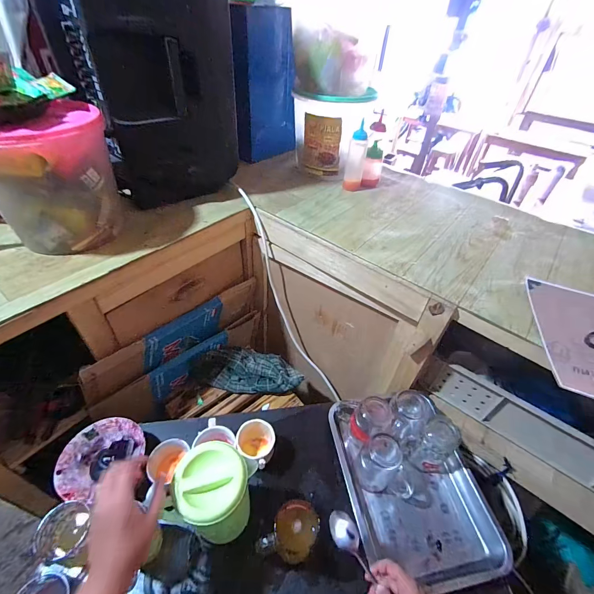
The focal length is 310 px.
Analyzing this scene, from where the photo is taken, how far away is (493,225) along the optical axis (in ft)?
2.867

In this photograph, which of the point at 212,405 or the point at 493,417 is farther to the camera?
the point at 212,405

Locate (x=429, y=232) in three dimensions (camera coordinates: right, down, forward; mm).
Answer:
(353, -171, 828)

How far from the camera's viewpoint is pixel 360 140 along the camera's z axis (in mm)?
915

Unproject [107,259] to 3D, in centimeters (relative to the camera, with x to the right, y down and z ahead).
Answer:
(-40.9, -8.0, 67.1)

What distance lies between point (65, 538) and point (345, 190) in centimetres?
103.9

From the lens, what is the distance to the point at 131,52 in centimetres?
63.0

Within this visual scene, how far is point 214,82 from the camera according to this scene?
73.9 cm

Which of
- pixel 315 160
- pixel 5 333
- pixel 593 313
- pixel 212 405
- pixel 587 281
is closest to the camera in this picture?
pixel 5 333

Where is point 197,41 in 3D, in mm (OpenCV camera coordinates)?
(-213, -548, 668)

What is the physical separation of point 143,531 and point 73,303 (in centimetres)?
44.1

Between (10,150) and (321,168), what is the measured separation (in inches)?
29.98

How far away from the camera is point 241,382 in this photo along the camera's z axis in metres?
0.917

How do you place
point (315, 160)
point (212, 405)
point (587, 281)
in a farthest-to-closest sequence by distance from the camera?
point (315, 160)
point (212, 405)
point (587, 281)

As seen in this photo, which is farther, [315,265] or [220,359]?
[220,359]

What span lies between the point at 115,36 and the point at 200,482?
815 millimetres

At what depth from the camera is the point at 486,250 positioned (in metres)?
0.779

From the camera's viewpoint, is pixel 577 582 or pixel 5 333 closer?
pixel 5 333

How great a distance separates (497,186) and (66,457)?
1427 mm

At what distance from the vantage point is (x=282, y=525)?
0.515m

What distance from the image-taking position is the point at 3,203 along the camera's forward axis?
594 mm

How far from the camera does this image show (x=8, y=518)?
1249mm

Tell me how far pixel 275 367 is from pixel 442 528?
1.761 ft
